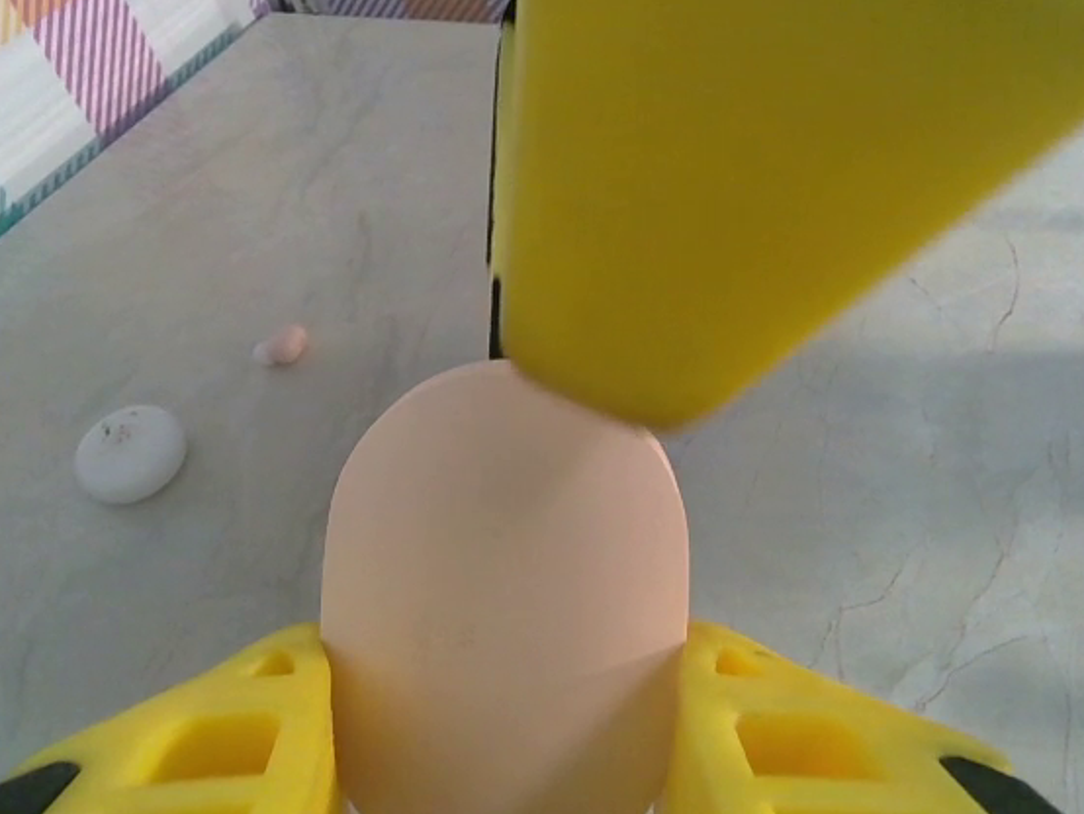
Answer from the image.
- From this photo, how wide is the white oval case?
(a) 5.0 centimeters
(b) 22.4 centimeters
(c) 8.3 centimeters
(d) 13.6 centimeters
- a
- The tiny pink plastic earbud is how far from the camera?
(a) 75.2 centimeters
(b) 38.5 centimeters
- b
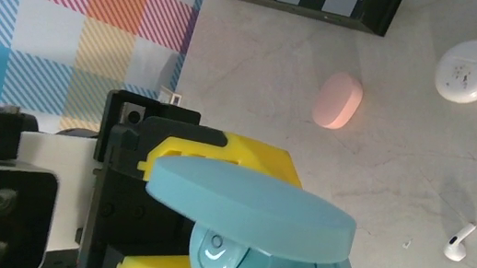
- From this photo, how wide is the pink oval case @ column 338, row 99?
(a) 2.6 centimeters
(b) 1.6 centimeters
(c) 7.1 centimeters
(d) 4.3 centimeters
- d
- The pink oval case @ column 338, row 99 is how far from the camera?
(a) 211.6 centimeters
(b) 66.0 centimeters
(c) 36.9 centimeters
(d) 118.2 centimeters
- c
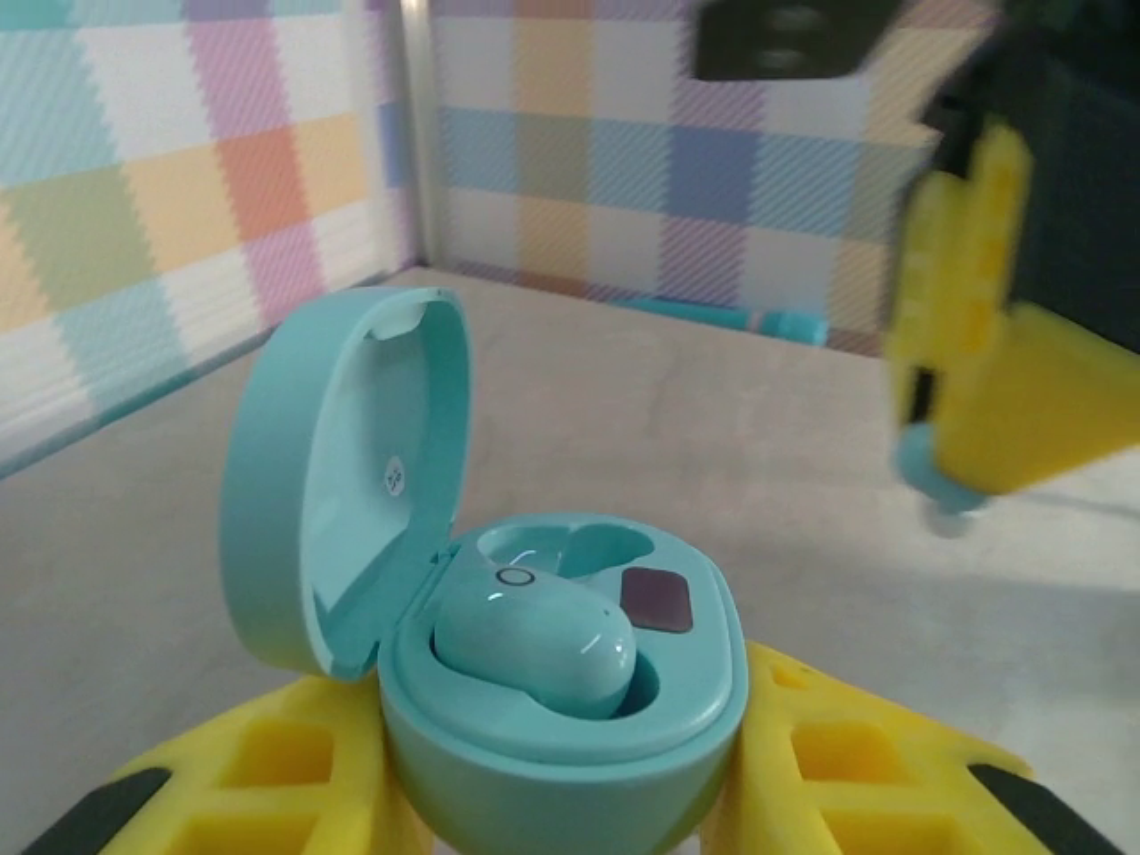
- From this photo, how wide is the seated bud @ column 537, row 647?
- 1.2 centimeters
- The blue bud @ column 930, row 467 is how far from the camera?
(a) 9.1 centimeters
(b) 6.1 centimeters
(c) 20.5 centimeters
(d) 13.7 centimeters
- d
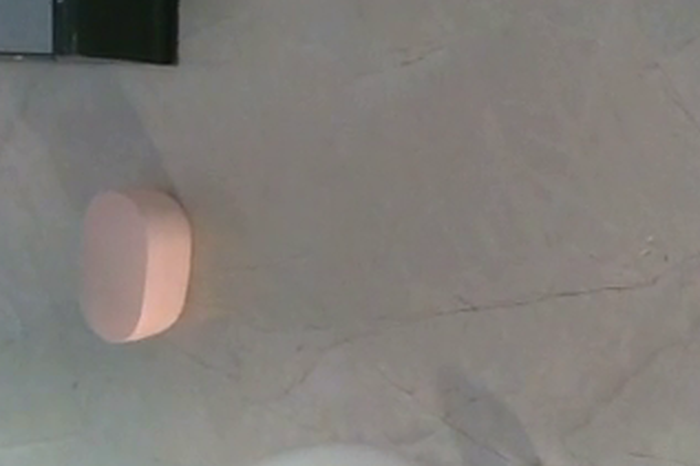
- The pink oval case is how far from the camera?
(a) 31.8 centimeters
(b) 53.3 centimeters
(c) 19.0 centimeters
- a
